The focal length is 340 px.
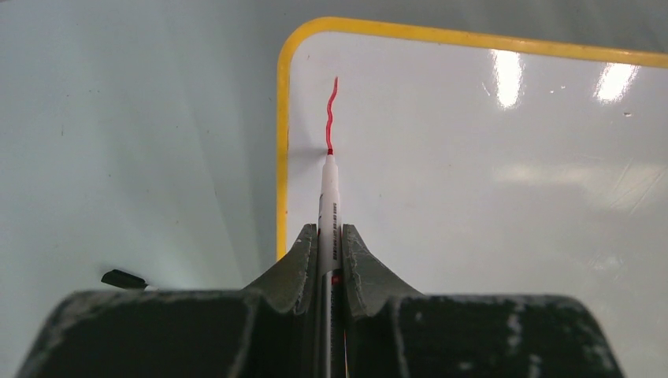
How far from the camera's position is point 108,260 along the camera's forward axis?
0.330m

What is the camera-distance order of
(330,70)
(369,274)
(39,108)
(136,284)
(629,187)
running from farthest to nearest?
(39,108), (136,284), (629,187), (330,70), (369,274)

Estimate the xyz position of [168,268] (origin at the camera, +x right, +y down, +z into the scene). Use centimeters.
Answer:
(-16.5, 7.8, 33.3)

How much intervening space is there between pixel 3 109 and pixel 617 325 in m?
0.594

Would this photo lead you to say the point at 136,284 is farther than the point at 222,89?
No

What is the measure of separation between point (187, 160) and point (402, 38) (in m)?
0.276

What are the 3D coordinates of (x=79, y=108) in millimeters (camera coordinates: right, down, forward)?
(-276, -87, 360)

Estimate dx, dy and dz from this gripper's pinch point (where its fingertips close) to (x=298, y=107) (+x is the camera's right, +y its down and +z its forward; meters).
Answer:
(-0.018, -0.061, 0.025)

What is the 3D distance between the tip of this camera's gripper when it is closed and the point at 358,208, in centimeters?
5.5

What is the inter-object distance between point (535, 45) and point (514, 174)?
6.6cm

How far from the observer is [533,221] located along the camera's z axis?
0.199 m

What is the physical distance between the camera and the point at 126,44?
1.243 feet

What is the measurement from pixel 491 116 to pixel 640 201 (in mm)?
105

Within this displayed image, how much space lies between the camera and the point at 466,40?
0.155 m

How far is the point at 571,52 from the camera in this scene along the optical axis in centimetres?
15.5

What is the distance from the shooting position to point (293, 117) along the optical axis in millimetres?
177

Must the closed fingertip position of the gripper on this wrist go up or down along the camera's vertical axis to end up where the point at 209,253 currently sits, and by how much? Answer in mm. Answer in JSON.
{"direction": "down", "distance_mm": 45}

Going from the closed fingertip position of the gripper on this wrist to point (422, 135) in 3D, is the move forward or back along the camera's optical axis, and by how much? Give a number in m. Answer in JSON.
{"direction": "forward", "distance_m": 0.029}

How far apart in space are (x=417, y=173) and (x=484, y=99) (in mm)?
50

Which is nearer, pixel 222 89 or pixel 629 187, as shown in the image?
pixel 629 187

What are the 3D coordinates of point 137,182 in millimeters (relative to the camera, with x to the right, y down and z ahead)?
(-206, -7, 348)

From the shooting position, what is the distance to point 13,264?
32.5cm

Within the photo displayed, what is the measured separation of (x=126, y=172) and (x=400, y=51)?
31.6cm

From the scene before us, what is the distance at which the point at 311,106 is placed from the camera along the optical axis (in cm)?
17.4

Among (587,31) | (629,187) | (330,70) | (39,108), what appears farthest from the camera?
(587,31)

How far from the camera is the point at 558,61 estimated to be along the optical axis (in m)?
0.156

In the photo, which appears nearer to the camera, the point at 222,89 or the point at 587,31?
the point at 222,89
